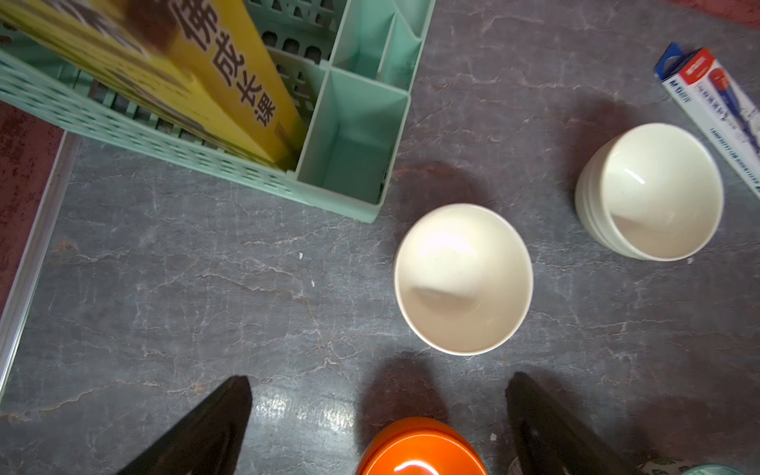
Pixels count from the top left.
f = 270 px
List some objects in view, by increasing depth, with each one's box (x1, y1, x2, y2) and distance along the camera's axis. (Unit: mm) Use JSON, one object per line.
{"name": "yellow book", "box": [0, 0, 306, 170], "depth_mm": 103}
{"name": "green plastic basket", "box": [0, 0, 435, 222], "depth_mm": 185}
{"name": "orange bowl", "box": [357, 417, 487, 475], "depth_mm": 223}
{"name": "white bowl", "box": [394, 204, 533, 355], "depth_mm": 269}
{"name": "white bowl", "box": [576, 124, 724, 261], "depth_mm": 274}

